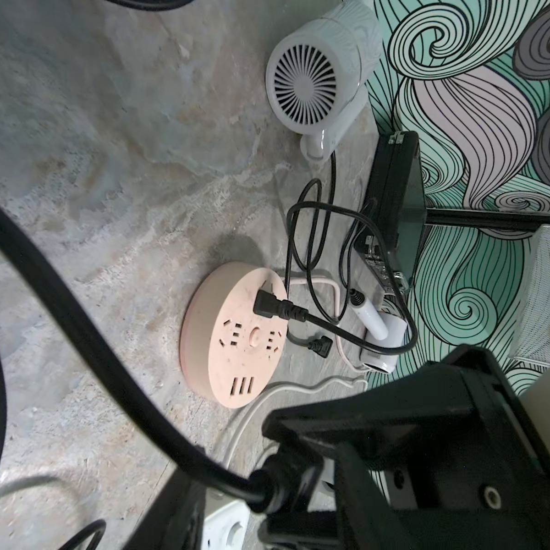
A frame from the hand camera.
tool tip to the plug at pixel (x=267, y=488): 0.3 inches
